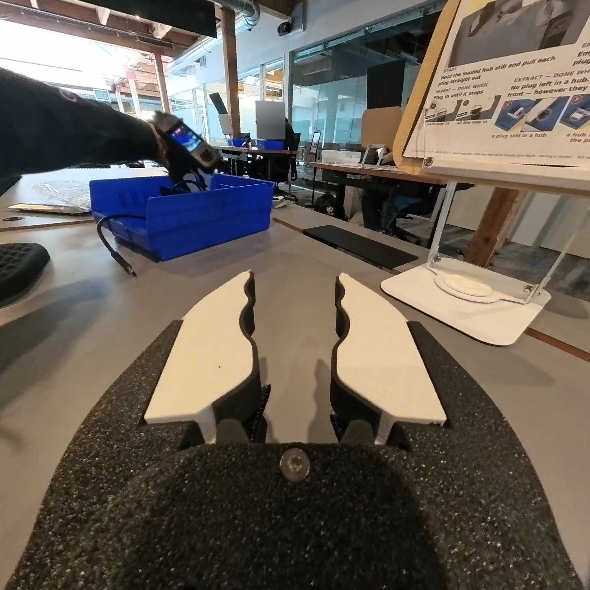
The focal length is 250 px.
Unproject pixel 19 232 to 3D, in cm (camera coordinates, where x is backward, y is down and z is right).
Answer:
(-49.4, -12.5, -54.9)

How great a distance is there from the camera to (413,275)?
0.403m

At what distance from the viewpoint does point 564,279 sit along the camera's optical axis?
2.107 m

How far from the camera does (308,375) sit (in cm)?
22.3

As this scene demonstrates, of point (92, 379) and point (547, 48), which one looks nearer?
point (92, 379)

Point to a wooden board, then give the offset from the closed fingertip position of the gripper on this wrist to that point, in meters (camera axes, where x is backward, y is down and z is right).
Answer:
(410, 138), offset (-0.217, -0.217, 0.168)

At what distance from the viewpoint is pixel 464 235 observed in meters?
3.090

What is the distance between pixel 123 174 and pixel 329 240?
1364 mm

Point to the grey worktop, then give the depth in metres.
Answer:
[159, 303], 0.308 metres

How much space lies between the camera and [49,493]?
0.048 metres

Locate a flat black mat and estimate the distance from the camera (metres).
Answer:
[360, 245], 0.524 metres

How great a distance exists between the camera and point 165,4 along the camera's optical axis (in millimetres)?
3700

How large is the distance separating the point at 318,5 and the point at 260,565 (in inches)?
249.82

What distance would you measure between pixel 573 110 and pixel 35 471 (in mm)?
531

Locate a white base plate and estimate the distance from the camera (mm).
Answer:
[463,303], 334 mm

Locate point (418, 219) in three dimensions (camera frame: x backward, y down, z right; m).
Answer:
(-3.693, -1.126, 1.836)

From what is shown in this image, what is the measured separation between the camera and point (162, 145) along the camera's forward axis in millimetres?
449

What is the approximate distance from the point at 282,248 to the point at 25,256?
1.278 ft

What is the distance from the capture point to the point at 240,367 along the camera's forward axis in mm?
73

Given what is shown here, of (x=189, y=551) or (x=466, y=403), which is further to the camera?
(x=466, y=403)

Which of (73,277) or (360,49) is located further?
(360,49)
